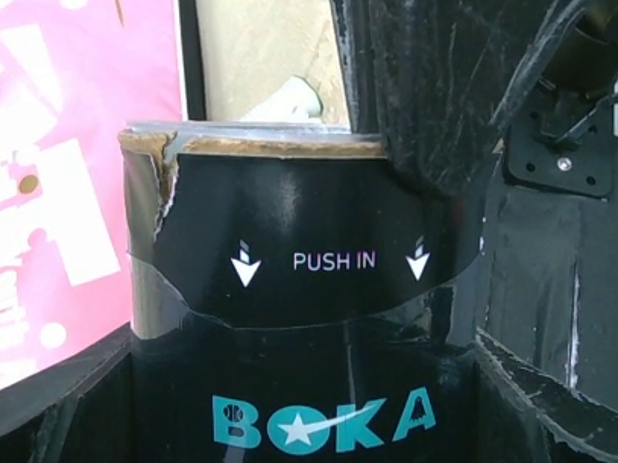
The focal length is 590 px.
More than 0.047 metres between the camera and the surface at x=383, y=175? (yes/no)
yes
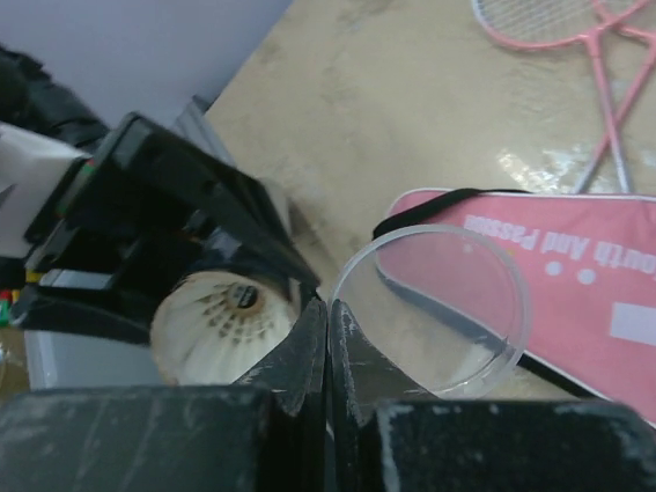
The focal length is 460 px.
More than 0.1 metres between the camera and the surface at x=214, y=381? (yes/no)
yes
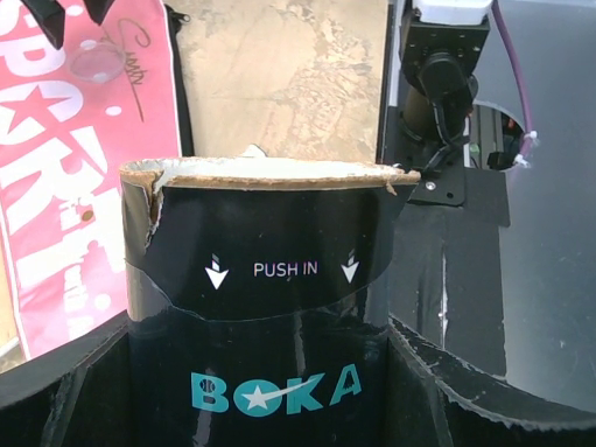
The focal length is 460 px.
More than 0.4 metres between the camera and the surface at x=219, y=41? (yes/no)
yes
